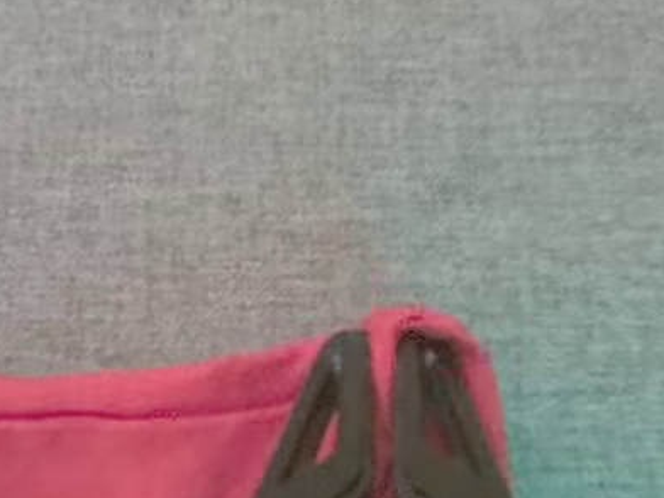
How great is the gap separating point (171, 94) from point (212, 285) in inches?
1.23

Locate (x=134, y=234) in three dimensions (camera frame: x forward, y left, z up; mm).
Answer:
(119, 28, 2)

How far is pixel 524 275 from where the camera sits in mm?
115

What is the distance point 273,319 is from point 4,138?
49 mm

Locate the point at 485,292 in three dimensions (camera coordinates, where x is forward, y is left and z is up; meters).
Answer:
(0.115, -0.021, -0.006)

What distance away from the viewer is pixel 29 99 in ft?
0.42

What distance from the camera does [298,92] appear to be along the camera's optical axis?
12.7cm

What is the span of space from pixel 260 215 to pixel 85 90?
1.33 inches

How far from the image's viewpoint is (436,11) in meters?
0.13

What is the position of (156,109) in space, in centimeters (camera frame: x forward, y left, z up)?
(12.7, 2.6, 2.1)

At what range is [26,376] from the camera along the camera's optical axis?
11.2 cm

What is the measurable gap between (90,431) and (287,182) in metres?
0.04

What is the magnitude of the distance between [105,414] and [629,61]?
92 millimetres

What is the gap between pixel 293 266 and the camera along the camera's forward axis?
0.383ft

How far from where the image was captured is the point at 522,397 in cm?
11.0

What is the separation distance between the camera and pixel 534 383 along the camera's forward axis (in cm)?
11.0

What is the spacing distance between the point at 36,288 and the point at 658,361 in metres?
0.09

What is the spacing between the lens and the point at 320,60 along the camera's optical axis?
0.13 meters
